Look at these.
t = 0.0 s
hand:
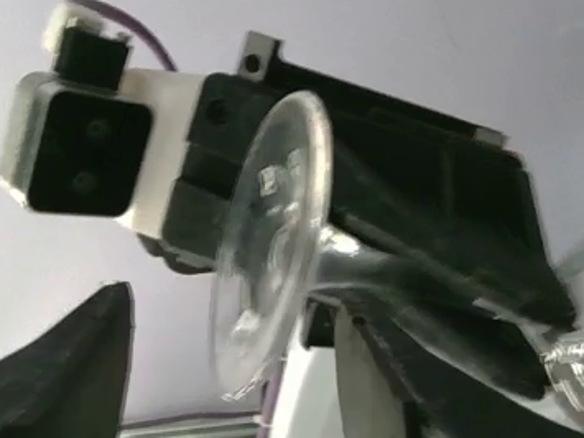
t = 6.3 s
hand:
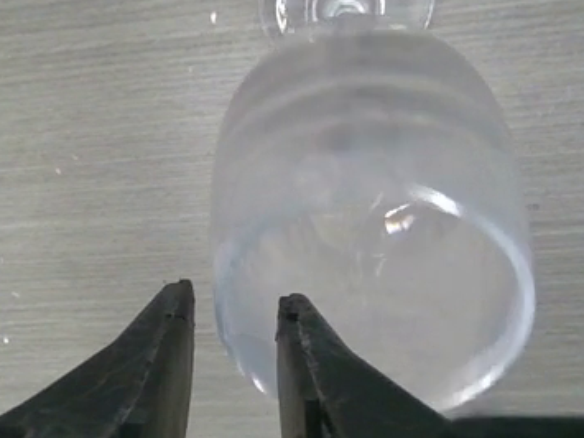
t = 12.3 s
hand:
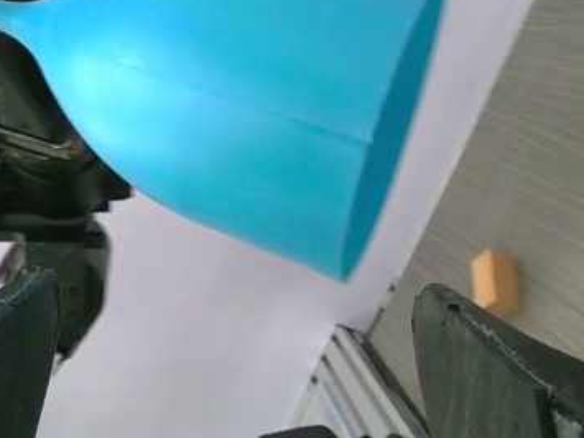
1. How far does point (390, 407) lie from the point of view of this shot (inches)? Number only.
27.5
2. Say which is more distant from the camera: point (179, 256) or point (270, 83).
point (179, 256)
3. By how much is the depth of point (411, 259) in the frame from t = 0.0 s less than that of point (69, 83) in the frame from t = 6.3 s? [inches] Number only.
5.3
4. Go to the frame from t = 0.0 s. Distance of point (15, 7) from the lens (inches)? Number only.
26.9
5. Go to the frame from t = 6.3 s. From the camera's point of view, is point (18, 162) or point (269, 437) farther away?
point (269, 437)
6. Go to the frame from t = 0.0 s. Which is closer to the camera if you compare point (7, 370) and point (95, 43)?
point (7, 370)
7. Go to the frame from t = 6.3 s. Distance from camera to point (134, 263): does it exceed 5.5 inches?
yes
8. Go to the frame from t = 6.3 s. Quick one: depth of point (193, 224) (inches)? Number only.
13.2
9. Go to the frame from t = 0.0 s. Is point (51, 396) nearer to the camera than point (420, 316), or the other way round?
point (51, 396)
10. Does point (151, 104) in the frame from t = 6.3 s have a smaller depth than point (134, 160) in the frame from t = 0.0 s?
no
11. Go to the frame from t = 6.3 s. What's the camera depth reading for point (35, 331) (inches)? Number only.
14.6
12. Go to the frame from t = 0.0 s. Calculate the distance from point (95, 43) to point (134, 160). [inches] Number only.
1.6
